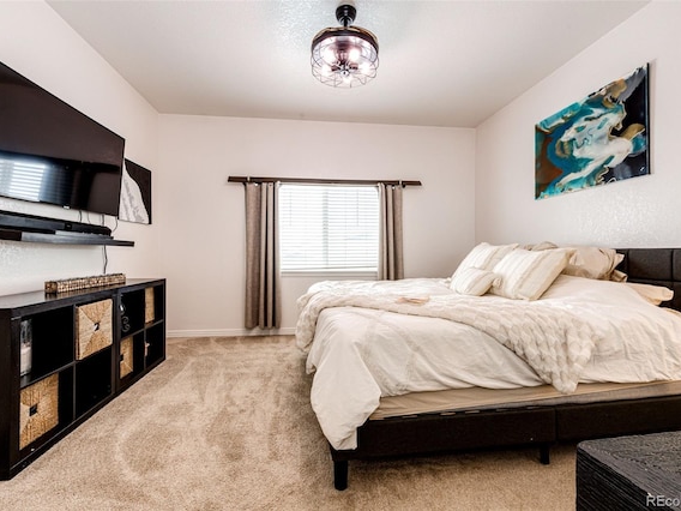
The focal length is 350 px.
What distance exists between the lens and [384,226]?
14.4 feet

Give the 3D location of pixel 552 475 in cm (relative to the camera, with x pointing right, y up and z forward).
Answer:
(97, -101, 162)

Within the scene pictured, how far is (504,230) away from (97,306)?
389 cm

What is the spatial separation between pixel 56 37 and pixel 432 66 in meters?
2.86

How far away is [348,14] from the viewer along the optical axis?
2.32m

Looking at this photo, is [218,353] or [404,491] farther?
[218,353]

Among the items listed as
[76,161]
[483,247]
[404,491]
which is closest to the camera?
[404,491]

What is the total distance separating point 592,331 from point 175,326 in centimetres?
405

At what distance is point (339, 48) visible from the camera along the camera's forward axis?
93.4 inches

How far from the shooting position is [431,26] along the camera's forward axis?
2550 mm

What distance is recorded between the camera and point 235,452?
1.80m

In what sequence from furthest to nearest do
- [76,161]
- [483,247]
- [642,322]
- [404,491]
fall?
[483,247] > [76,161] > [642,322] > [404,491]

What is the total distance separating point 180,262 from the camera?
4.20 m

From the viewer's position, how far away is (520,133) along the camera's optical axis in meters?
3.67

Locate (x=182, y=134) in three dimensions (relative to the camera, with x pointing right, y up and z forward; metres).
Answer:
(-1.87, 1.43, 4.18)

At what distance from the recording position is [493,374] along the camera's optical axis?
5.28 ft

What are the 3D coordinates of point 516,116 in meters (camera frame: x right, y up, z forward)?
(1.87, 1.48, 3.76)

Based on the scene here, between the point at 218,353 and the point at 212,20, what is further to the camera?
the point at 218,353

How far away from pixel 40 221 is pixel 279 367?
6.52ft

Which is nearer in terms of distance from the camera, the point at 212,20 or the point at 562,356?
the point at 562,356

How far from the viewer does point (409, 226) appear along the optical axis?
4574 mm

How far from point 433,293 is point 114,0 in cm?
297

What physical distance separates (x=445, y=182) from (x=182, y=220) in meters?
3.32
